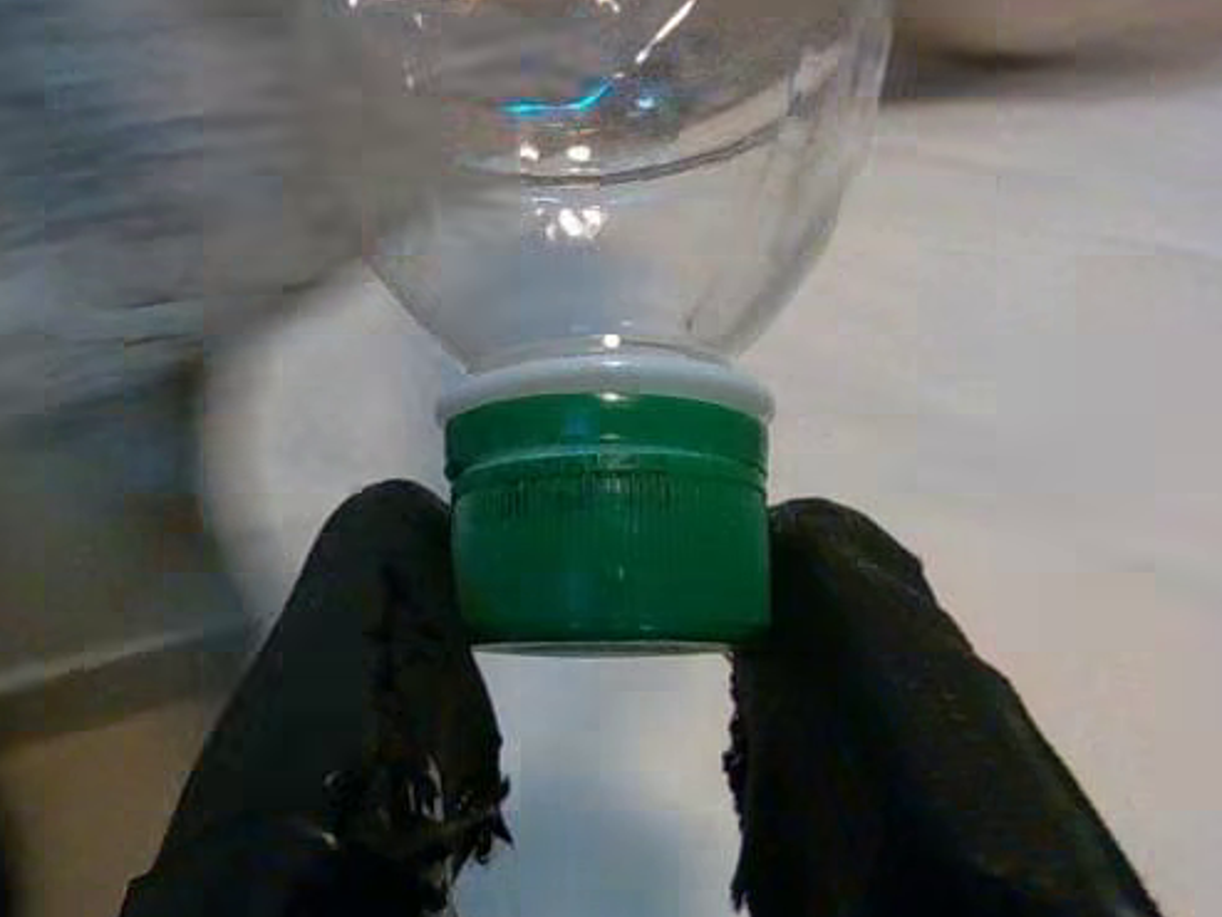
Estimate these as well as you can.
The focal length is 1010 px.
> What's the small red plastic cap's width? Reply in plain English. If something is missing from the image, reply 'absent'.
absent
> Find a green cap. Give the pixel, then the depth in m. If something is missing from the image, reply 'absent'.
(603, 521), 0.077 m
